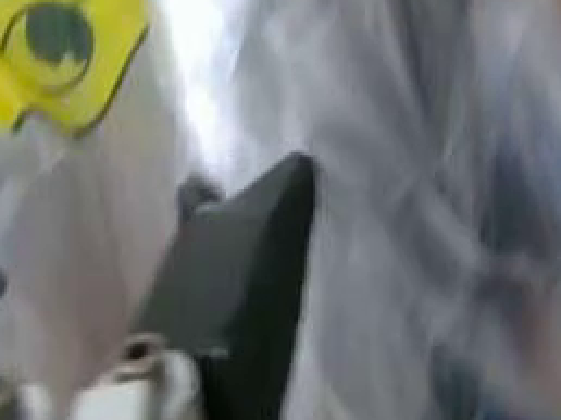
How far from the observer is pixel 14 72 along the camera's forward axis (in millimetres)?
187

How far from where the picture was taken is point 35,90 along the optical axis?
0.188 m

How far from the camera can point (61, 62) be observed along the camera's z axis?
188 millimetres

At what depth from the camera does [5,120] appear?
0.187 metres

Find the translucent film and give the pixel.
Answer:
(418,212)
